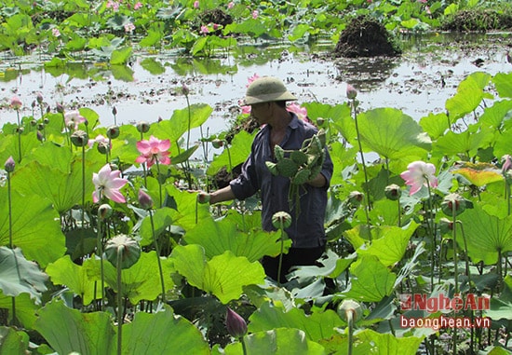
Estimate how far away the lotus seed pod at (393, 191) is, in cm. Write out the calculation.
Opposite edges: (393, 183), (393, 200)
True size: about 4.8 cm
Size in pixels = 200 - 183 = 17 px
Focal length: about 1520 px
Depth = focal length * true size / size in pixels = 1520 * 4.8 / 17 = 429.2 cm
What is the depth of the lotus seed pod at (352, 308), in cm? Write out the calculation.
Opposite edges: (337, 310), (362, 310)
True size: about 4.3 cm
Size in pixels = 362 - 337 = 25 px
Depth = focal length * true size / size in pixels = 1520 * 4.3 / 25 = 261.4 cm
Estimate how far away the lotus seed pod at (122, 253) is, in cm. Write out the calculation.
Opposite edges: (104, 251), (141, 251)
True size: about 7.1 cm
Size in pixels = 141 - 104 = 37 px
Depth = focal length * true size / size in pixels = 1520 * 7.1 / 37 = 291.7 cm
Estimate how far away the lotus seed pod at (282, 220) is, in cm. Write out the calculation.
Opposite edges: (271, 220), (291, 220)
True size: about 5.3 cm
Size in pixels = 291 - 271 = 20 px
Depth = focal length * true size / size in pixels = 1520 * 5.3 / 20 = 402.8 cm
